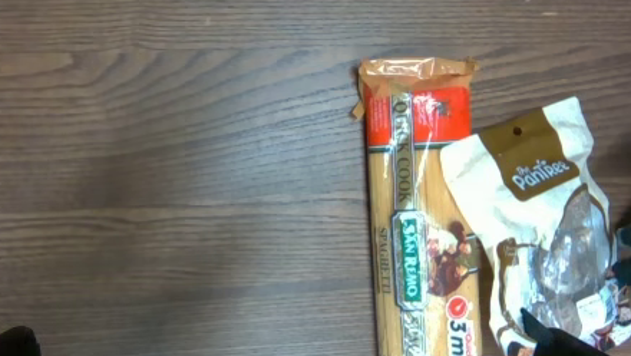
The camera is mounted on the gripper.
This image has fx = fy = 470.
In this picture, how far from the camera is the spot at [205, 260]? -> 14.7 inches.
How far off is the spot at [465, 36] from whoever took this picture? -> 16.4 inches.
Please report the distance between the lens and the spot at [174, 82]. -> 14.5 inches.
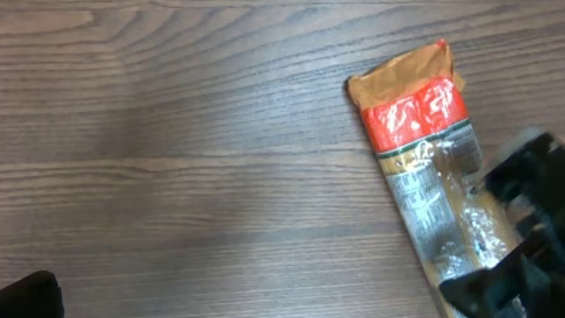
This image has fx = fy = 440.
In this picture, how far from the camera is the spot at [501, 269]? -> 11.1 inches.
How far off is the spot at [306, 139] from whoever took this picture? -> 15.3 inches.
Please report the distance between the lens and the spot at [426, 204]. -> 14.7 inches.
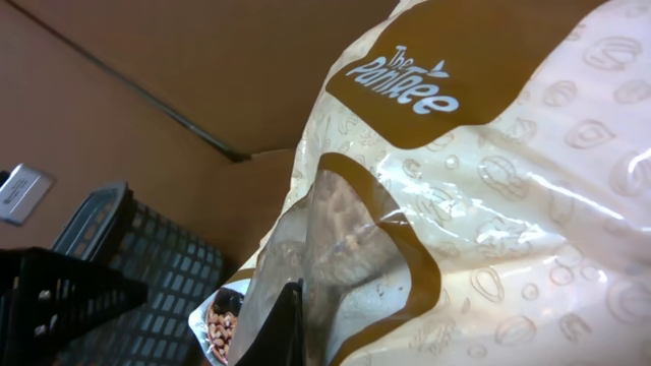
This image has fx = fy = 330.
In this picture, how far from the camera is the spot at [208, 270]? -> 25.9 inches.
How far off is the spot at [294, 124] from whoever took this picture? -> 29.9 inches.
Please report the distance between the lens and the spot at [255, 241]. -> 28.4 inches.
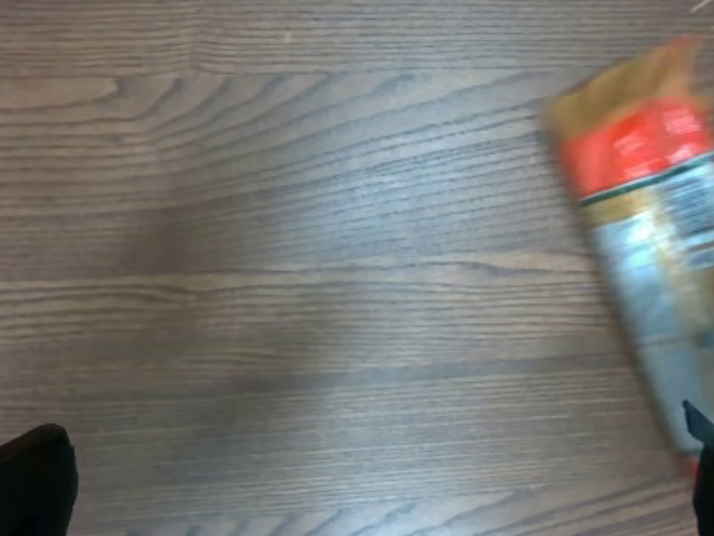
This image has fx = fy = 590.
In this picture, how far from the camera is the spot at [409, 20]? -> 14.9 inches.
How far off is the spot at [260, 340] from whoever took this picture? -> 15.1 inches.
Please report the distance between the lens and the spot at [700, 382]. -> 16.2 inches.
